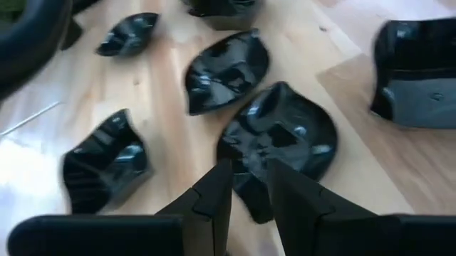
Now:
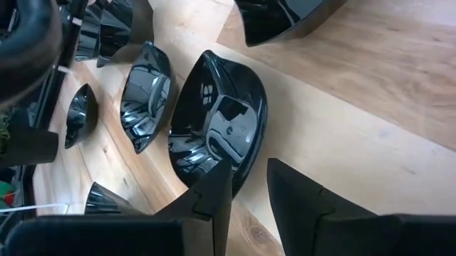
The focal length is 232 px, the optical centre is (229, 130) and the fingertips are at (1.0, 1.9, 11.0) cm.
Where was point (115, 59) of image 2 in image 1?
[205, 19]
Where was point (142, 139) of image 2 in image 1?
[203, 108]
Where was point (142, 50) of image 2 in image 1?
[244, 33]
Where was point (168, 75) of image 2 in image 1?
[256, 70]
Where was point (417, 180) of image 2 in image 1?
out of view
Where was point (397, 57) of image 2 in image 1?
out of view
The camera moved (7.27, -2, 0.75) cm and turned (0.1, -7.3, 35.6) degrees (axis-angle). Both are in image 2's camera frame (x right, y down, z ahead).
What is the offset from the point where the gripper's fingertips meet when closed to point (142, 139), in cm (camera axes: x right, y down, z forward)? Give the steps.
In image 1: (203, 108)
Lens distortion: small
Without the rotation = (203, 108) rotated by (-0.1, 7.3, -35.6) degrees = (223, 119)
Shift in x = 223 - 142 = 81 px
Pixels from centre = 223 - 229 = -6 px
Depth = (focal length * move right - pixels from centre * move ahead) / shift = (232 * 7.27 - (-6) * 0.75) / 81 = (1686.64 - (-4.5)) / 81 = 1691.14 / 81 = 20.9 cm
Right of the camera = (x - centre x) * depth / focal length = (142 - 229) * 20.9 / 232 = -7.8 cm
Down from the camera = (y - centre y) * depth / focal length = (139 - 130) * 20.9 / 232 = 0.8 cm
Offset = (right, down, depth) - fingertips = (-7.8, 0.8, 20.9) - (1.0, 1.9, 11.0) = (-8.8, -1.1, 9.9) cm
Between the fingers? no
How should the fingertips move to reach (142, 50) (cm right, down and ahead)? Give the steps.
In image 1: (244, 33)
Lens distortion: small
Without the rotation = (244, 33) rotated by (-0.1, 7.3, -35.6) degrees = (213, 34)
Shift in x = 213 - 142 = 71 px
Pixels from centre = 213 - 229 = -16 px
Depth = (focal length * move right - pixels from centre * move ahead) / shift = (232 * 7.27 - (-16) * 0.75) / 71 = (1686.64 - (-12)) / 71 = 1698.64 / 71 = 23.9 cm
Right of the camera ≈ -9.0 cm
Down from the camera ≈ -8.4 cm
Offset = (right, down, depth) - fingertips = (-9.0, -8.4, 23.9) - (1.0, 1.9, 11.0) = (-10.0, -10.3, 12.9) cm
Between the fingers? no
